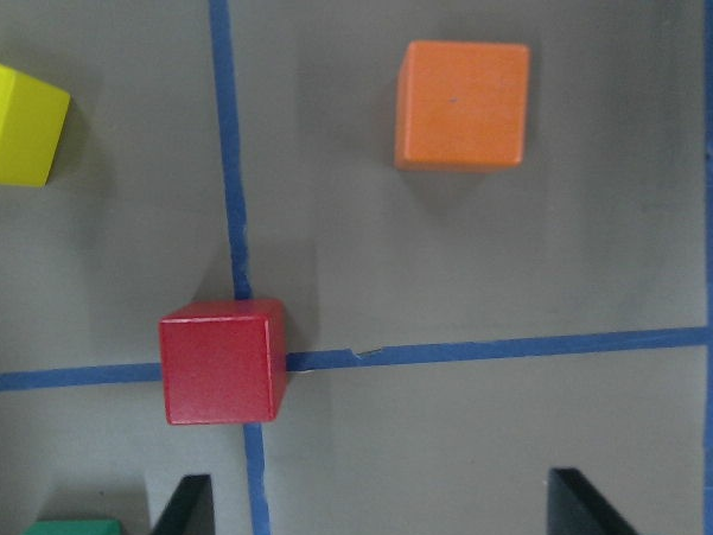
**Question:** Counting pixel columns from the left edge, does the yellow block located at 10,113 come after the middle column?
**Answer:** no

**Question:** To drag a cursor across this photo from the red block located at 223,346 to the yellow block located at 10,113, which way would you move the mouse, right or left?
**Answer:** left

